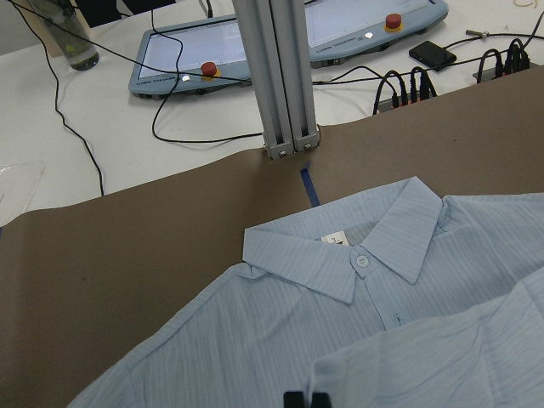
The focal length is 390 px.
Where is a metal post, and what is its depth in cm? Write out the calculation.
Location: (277, 76)
Opposite edges: (251, 80), (309, 66)
Apparent size = sqrt((309 - 251)^2 + (80 - 66)^2) = 60 px
Actual size ≈ 6.1 cm
Distance from the camera = focal length * actual size / apparent size = 390 * 6.1 / 60 = 39.6 cm
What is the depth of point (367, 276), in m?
0.391
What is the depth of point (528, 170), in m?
0.435
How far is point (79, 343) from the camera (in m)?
0.401
